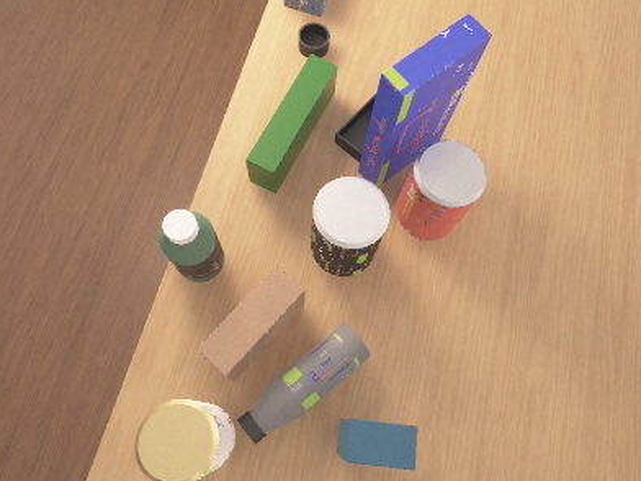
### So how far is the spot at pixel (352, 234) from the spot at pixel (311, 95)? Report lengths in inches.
about 7.8in

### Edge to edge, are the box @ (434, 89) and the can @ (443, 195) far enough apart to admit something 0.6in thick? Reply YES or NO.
YES

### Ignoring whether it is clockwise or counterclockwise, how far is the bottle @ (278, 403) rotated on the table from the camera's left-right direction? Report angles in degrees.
about 39°

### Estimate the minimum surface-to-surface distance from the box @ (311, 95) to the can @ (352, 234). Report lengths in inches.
about 2.5in

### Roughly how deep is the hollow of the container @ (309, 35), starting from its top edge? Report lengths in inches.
about 0.7in

